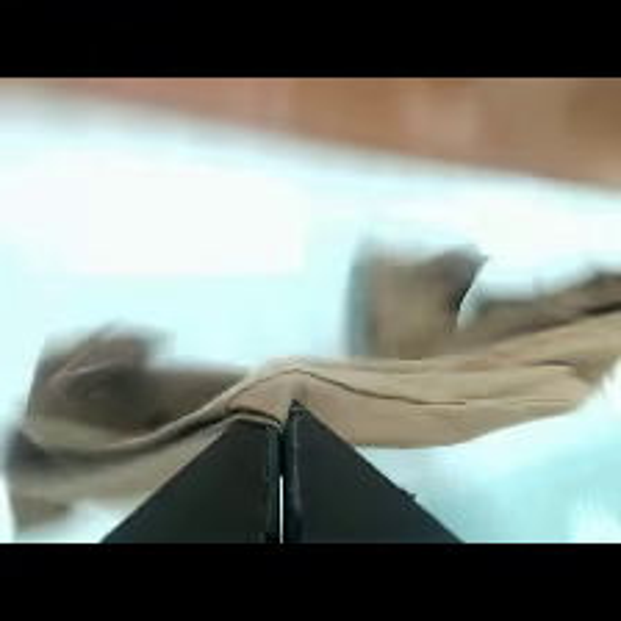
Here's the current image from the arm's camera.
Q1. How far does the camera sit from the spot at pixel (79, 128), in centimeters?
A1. 68.1 centimeters

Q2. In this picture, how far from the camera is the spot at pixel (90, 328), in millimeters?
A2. 578 millimeters

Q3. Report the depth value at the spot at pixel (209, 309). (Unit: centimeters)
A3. 66.0 centimeters

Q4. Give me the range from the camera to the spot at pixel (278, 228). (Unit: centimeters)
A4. 75.9 centimeters

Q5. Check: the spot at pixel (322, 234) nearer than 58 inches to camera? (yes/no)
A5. yes

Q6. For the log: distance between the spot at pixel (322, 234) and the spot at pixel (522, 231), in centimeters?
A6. 43.0 centimeters

